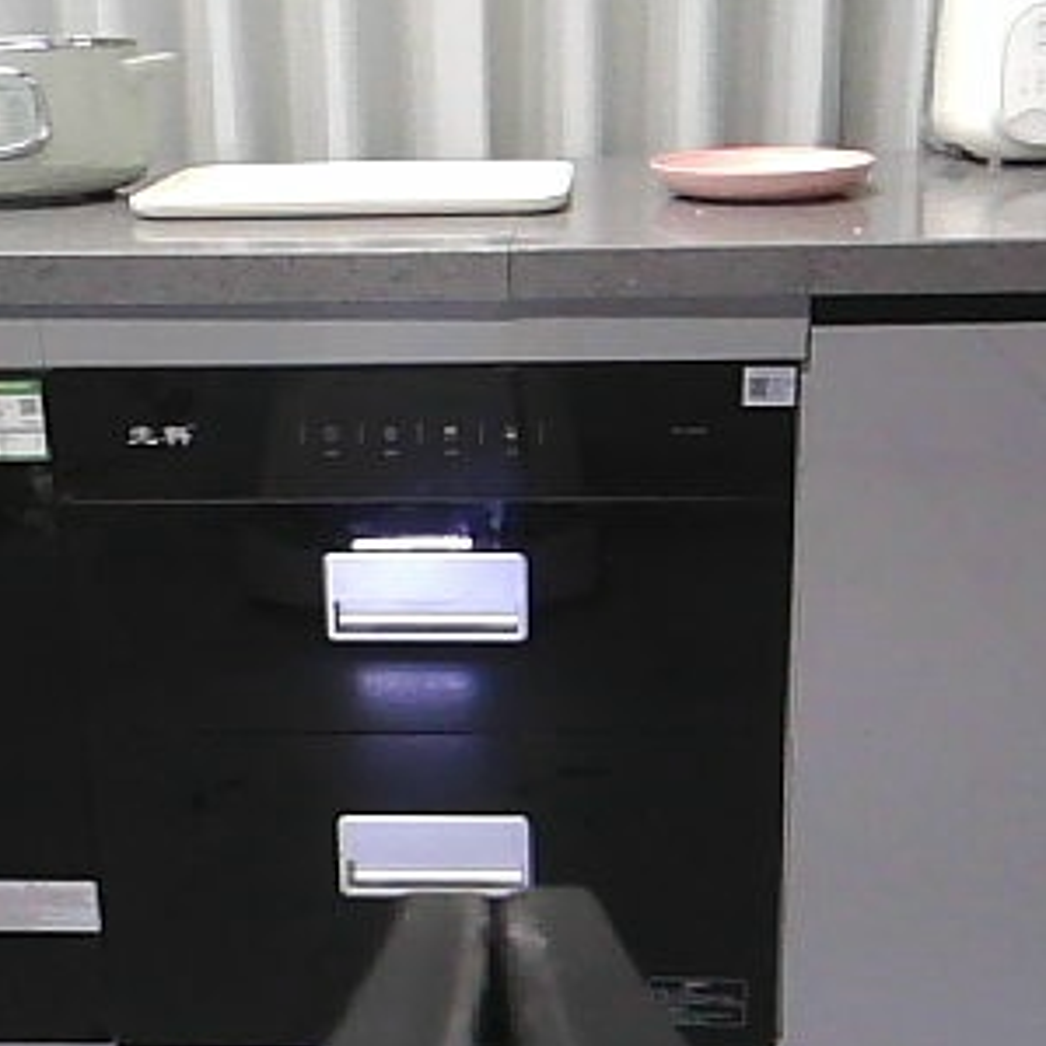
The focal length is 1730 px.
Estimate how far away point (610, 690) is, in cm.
142.5
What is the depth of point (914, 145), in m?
1.88
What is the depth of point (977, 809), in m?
1.44
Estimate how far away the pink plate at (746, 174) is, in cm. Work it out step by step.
Physical size ≈ 17.7 cm
Edge pixels: (655, 174), (865, 174)
Size in pixels = 865 - 655 = 210 px
Depth = focal length × physical size / size in pixels = 1730 × 17.7 / 210 = 145.8 cm
